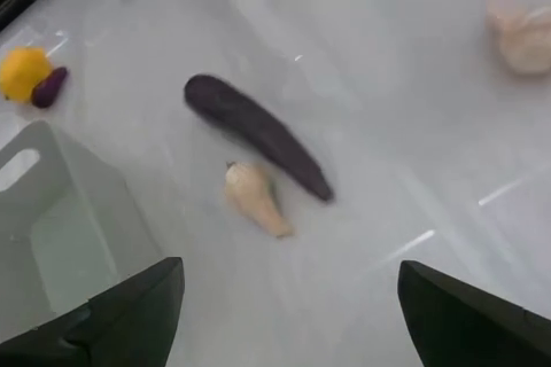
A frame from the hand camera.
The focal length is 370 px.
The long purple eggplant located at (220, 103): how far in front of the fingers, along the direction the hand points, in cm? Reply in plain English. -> For the fingertips to be even with the long purple eggplant located at (220, 103), the arm must advance 22.2 centimetres.
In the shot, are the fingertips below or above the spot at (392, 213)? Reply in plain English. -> The fingertips appear below the spot at (392, 213) in the shot.
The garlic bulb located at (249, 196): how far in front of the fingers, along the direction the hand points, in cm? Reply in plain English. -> For the fingertips to be even with the garlic bulb located at (249, 196), the arm must advance 17.1 centimetres.
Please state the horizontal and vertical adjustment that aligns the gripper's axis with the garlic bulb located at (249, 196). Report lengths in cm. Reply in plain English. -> The sideways and vertical offset from the gripper's axis to the garlic bulb located at (249, 196) is 1.9 centimetres to the left and 3.4 centimetres down.
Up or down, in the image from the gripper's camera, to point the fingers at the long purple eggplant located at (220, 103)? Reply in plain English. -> The gripper, to aim squarely at the long purple eggplant located at (220, 103), must move in the image up.
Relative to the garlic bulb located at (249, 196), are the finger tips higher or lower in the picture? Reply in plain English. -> In the picture, the finger tips appear lower than the garlic bulb located at (249, 196).
